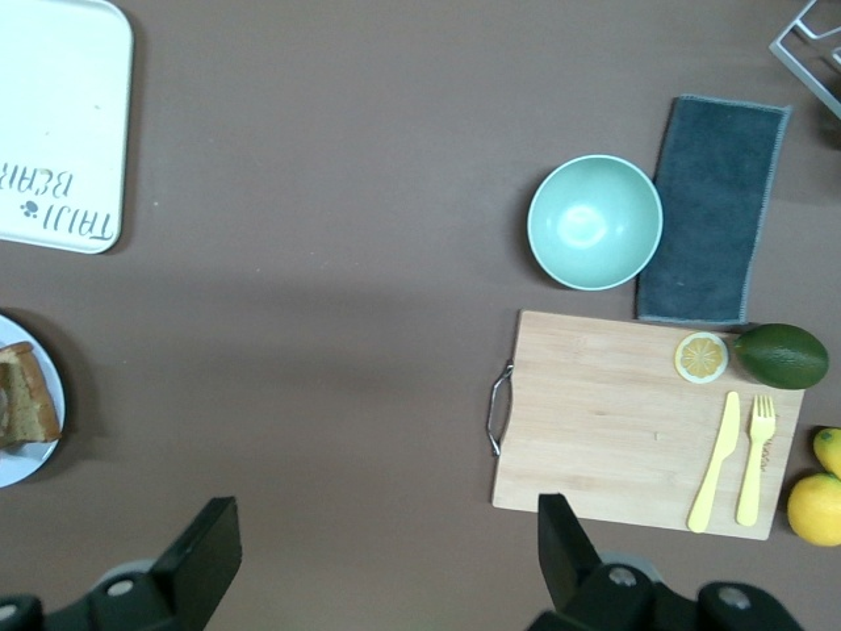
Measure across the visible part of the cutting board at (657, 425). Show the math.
Real size ~ 32.5 cm
Edge pixels: (510, 407), (791, 442)
Apparent size = sqrt((791 - 510)**2 + (442 - 407)**2) = 283 px
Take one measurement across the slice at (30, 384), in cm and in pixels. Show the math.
Real size ~ 10.6 cm
Edge pixels: (30, 345), (30, 441)
Apparent size = 441 - 345 = 96 px
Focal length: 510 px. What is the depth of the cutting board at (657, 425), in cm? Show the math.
Distance = focal length * real size / apparent size = 510 * 32.5 / 283 = 58.6 cm
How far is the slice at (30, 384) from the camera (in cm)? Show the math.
Distance = focal length * real size / apparent size = 510 * 10.6 / 96 = 56.3 cm
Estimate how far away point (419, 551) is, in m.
0.62
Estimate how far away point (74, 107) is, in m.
0.55
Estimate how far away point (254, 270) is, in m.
0.57
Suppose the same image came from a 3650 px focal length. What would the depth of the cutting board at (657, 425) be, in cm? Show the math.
Distance = focal length * real size / apparent size = 3650 * 32.5 / 283 = 419.2 cm
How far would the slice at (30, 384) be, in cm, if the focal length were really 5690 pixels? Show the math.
Distance = focal length * real size / apparent size = 5690 * 10.6 / 96 = 628.3 cm
